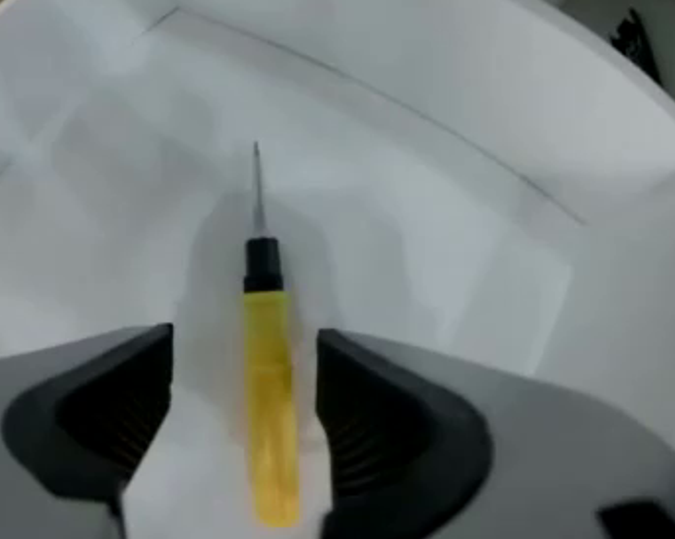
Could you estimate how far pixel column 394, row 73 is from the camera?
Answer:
Approximately 130 mm
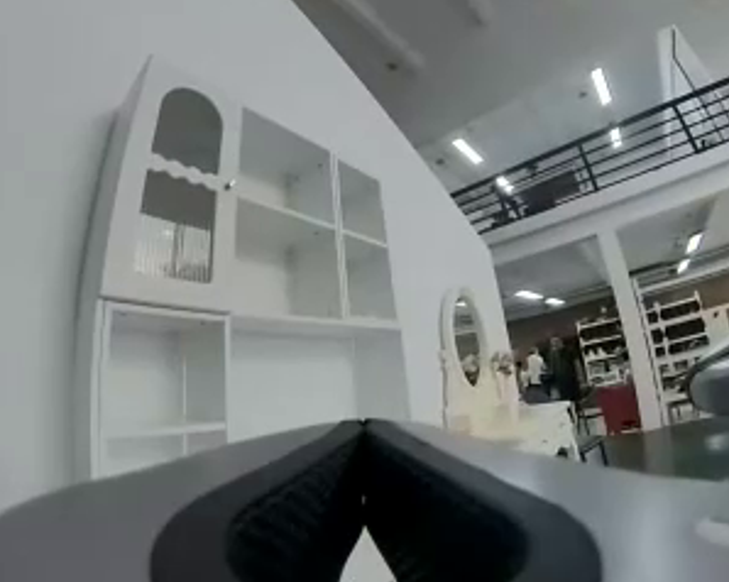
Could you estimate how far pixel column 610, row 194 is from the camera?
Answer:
Approximately 4160 mm
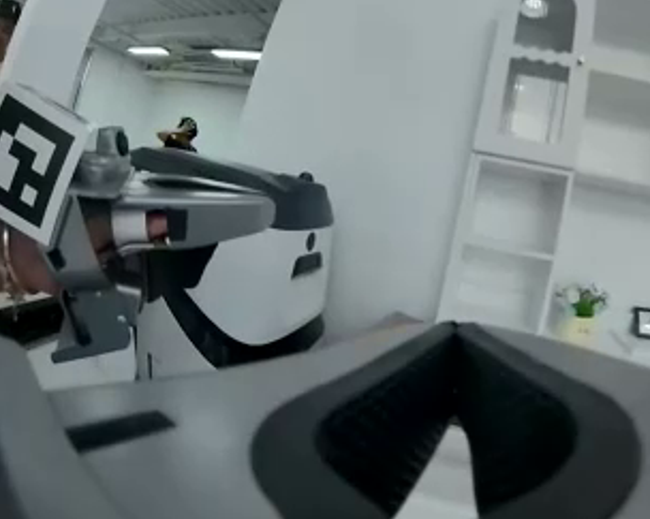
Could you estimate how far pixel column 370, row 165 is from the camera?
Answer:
Approximately 1206 mm
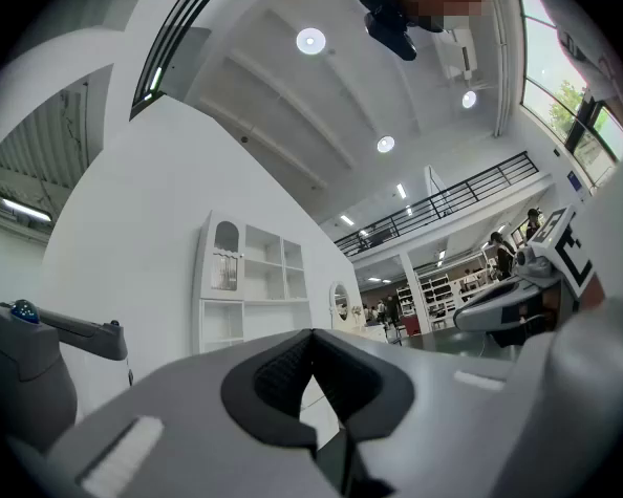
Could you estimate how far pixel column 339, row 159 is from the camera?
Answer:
Approximately 5151 mm
